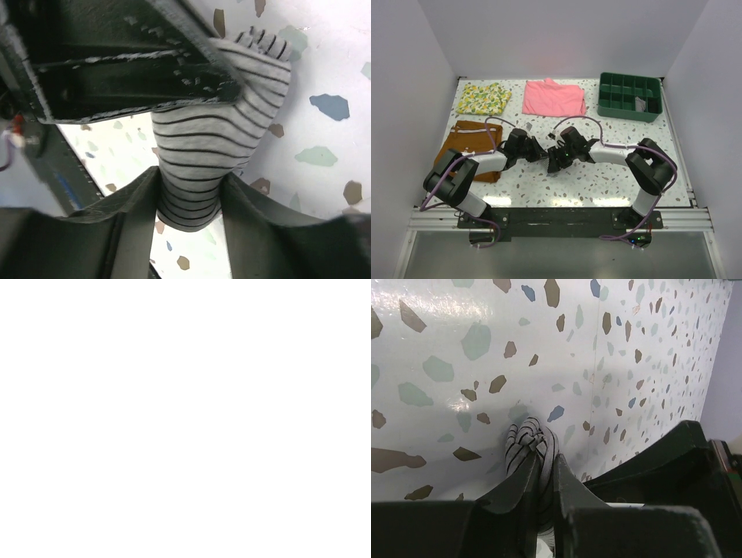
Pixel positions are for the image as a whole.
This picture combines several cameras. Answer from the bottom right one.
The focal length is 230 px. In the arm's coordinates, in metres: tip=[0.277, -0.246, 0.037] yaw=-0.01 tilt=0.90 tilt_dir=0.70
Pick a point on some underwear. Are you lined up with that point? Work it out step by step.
Underwear: pixel (530, 444)
Where the gripper would land if lowered vertically: (521, 444)
Gap right in the picture ≈ -0.010 m (as if seen from straight overhead; perspective puts the point's pixel right of the landing spot)
Gap up in the picture ≈ 0.011 m
Picture right, in the arm's axes = (cos(yaw), sin(yaw)) = (cos(-0.01), sin(-0.01)) = (1.000, -0.010)
Picture up, in the arm's axes = (-sin(yaw), cos(yaw)) = (0.010, 1.000)
Move = gap right × picture right + gap up × picture up = -0.010 × (1.000, -0.010) + 0.011 × (0.010, 1.000) = (-0.010, 0.011) m
Target = tip + move = (0.277, -0.246) + (-0.010, 0.011) = (0.267, -0.235) m
Distance to move = √((-0.010)² + 0.011²) = 0.015 m
Lined up (within 0.02 m)? 0.015 < 0.02, so yes
